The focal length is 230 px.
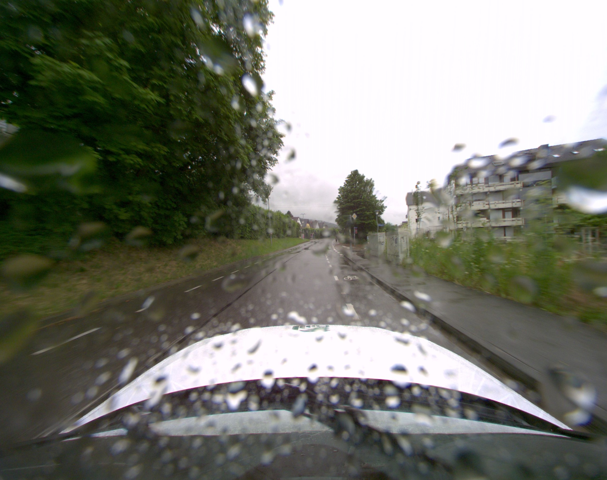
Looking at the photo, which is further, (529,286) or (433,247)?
(433,247)

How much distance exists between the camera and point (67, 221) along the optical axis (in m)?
7.05

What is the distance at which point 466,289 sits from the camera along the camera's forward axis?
5707mm

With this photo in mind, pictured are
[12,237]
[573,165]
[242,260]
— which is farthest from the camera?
[573,165]

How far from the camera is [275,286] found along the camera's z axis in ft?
23.9

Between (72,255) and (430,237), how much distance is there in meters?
15.4

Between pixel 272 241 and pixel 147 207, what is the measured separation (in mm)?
23552

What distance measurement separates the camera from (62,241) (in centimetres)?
676

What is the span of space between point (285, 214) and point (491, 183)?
35.7 meters

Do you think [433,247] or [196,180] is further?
[196,180]

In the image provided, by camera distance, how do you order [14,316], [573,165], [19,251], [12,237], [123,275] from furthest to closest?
[573,165] → [123,275] → [19,251] → [12,237] → [14,316]

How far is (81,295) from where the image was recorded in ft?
19.3

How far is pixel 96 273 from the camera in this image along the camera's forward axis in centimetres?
718

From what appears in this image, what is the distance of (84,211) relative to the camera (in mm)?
8138

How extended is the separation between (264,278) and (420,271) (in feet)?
19.8

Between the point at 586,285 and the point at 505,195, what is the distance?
4099 centimetres

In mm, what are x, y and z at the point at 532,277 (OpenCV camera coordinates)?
(4601, 789, 4659)

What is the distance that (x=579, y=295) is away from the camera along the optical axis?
3.79 meters

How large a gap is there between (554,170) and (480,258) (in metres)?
42.0

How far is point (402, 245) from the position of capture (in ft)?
36.7

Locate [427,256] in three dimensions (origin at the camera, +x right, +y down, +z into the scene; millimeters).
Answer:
(4781, 693, 9094)

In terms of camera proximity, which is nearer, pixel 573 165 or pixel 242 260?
pixel 242 260

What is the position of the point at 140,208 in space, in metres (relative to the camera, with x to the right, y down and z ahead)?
(-7.27, -1.30, 9.89)
